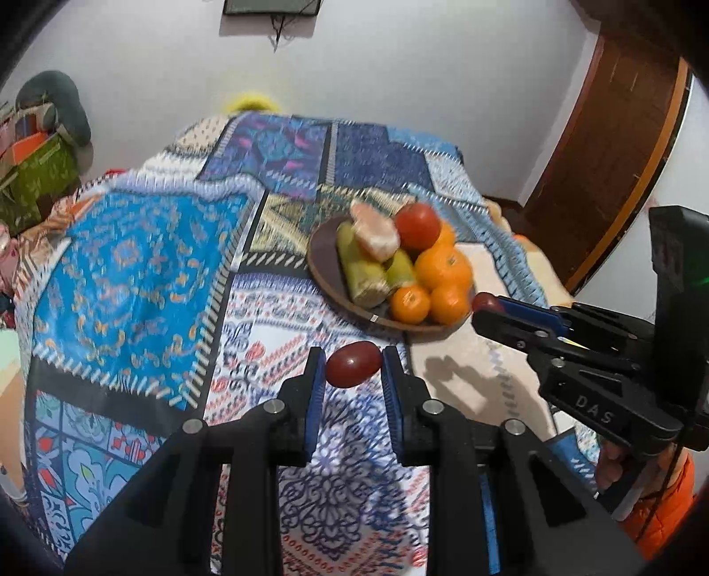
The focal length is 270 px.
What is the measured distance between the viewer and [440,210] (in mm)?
447

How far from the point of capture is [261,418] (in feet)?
0.23

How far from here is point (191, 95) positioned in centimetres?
82.3

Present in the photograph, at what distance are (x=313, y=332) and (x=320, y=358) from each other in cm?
11.8

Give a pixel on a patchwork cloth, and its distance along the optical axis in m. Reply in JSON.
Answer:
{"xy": [132, 274], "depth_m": 0.190}

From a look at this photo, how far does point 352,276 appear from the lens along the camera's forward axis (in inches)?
9.15

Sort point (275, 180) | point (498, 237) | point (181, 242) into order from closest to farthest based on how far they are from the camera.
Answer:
1. point (181, 242)
2. point (275, 180)
3. point (498, 237)

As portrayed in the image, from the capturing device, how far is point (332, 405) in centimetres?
18.9

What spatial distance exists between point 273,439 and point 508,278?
1.235 ft

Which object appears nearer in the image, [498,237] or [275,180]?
[275,180]

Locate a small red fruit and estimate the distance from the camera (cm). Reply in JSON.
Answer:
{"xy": [353, 363], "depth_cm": 11.9}

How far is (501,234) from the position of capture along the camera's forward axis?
423 millimetres

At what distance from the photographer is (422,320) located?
22.6 centimetres

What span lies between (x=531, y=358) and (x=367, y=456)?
12.8cm

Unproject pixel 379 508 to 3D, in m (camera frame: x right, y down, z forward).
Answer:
(0.016, 0.149, 0.137)

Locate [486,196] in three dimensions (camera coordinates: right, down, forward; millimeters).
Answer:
(1016, -695, 1859)

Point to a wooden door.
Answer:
(620,146)

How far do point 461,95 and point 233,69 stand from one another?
3.878 feet

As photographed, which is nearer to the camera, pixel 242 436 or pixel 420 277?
pixel 242 436

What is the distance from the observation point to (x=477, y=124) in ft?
4.40
